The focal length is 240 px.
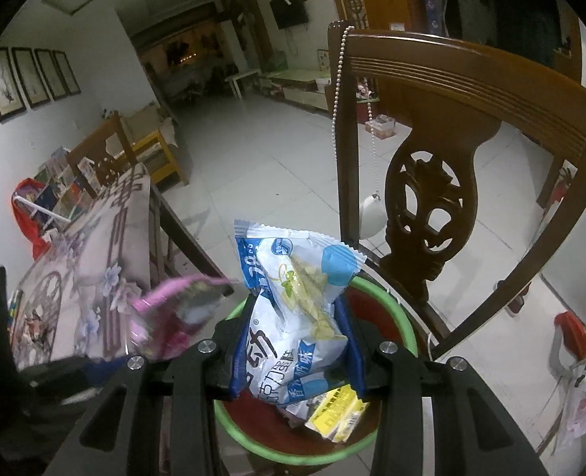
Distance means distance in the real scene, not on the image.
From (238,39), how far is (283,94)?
2214mm

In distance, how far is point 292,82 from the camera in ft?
7.906

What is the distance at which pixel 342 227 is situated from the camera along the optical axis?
0.531 meters

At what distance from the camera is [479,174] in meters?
1.226

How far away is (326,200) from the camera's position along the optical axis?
1.398 meters

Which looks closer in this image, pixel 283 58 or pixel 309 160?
pixel 309 160

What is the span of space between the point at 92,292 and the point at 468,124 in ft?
1.931

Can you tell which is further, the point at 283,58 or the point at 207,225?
the point at 283,58

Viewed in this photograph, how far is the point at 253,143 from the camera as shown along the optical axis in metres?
2.190

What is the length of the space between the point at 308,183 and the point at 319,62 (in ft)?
6.044

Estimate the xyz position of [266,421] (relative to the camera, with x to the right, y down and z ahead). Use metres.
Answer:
(-0.041, 0.278, 0.288)

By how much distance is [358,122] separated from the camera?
196.8cm

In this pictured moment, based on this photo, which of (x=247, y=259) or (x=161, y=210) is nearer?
(x=247, y=259)

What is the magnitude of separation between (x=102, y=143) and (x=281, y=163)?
1.288 meters

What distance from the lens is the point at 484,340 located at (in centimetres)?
64.5

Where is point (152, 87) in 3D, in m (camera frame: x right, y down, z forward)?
(-2.099, -2.248, 2.616)

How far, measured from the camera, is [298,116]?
7.897ft
